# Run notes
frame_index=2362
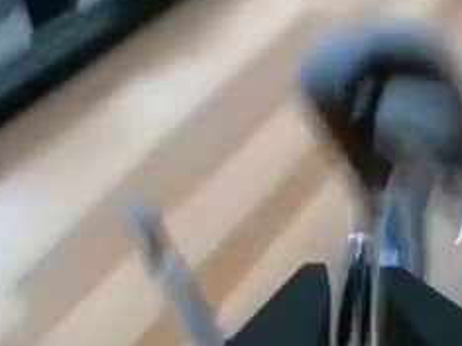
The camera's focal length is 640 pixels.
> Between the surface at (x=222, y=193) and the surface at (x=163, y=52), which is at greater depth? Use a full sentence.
Of the surface at (x=222, y=193) and the surface at (x=163, y=52), the one farther from the camera is the surface at (x=163, y=52).
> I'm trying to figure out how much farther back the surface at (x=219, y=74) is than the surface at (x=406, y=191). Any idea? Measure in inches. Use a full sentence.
In this image, the surface at (x=219, y=74) is behind the surface at (x=406, y=191) by roughly 7.6 inches.
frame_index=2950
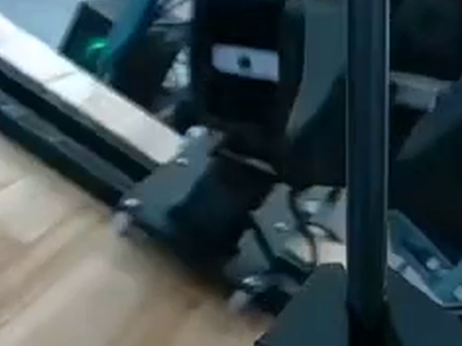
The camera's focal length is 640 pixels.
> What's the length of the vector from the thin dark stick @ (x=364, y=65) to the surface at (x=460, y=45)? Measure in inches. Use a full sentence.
The thin dark stick @ (x=364, y=65) and the surface at (x=460, y=45) sit about 5.9 inches from each other.
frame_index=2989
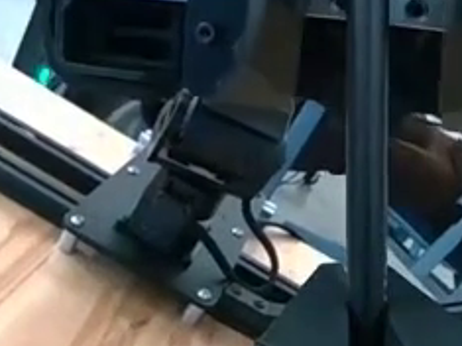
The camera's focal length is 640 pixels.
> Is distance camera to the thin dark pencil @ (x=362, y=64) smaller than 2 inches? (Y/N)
N.
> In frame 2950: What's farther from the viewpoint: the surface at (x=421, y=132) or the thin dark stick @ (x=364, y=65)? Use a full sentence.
Looking at the surface at (x=421, y=132) and the thin dark stick @ (x=364, y=65), the one further back is the surface at (x=421, y=132).
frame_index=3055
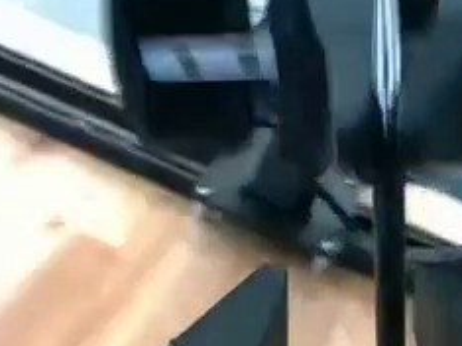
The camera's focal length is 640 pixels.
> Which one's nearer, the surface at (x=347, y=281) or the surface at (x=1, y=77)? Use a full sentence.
Of the surface at (x=347, y=281) and the surface at (x=1, y=77), nearest the camera position is the surface at (x=347, y=281).
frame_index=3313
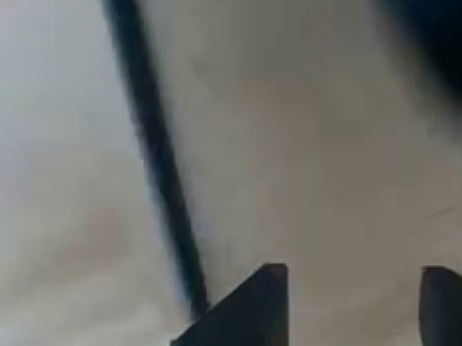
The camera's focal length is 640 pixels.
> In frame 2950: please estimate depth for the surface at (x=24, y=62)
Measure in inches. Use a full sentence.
From the lens, the surface at (x=24, y=62) is about 24.5 inches away.
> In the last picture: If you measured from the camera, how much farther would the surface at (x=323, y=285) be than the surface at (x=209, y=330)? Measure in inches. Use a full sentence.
The surface at (x=323, y=285) is farther from the camera than the surface at (x=209, y=330) by 2.1 inches.
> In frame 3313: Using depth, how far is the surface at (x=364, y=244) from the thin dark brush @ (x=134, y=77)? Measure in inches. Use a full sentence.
The vector from the surface at (x=364, y=244) to the thin dark brush @ (x=134, y=77) has a length of 2.2 inches.
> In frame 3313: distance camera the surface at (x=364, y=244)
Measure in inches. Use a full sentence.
The picture puts the surface at (x=364, y=244) at a depth of 5.1 inches.
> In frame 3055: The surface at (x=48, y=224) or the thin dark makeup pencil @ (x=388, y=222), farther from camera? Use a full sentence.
Seen from the camera, of the surface at (x=48, y=224) and the thin dark makeup pencil @ (x=388, y=222) the further one is the surface at (x=48, y=224).
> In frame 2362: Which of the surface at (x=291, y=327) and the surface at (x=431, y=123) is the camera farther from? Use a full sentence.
In terms of distance to the camera, between the surface at (x=291, y=327) and the surface at (x=431, y=123) the larger belongs to the surface at (x=431, y=123).
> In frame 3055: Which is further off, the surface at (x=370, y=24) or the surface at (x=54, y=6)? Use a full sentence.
Depth comparison of the surface at (x=370, y=24) and the surface at (x=54, y=6): the farther is the surface at (x=54, y=6).
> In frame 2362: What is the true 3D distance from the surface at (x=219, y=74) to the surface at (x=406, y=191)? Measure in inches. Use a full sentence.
From the surface at (x=219, y=74) to the surface at (x=406, y=191) it is 8.1 inches.
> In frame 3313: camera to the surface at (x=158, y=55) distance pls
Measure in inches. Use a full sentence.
The estimated depth of the surface at (x=158, y=55) from the camera is 5.0 inches.
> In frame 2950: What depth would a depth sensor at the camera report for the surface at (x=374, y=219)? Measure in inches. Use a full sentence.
The distance from the camera to the surface at (x=374, y=219) is 3.5 inches.
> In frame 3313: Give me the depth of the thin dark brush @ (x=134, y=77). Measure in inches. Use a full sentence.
The depth of the thin dark brush @ (x=134, y=77) is 5.0 inches.
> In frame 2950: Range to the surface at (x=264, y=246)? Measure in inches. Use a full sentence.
Along the camera's viewing axis, the surface at (x=264, y=246) is 20.0 inches out.
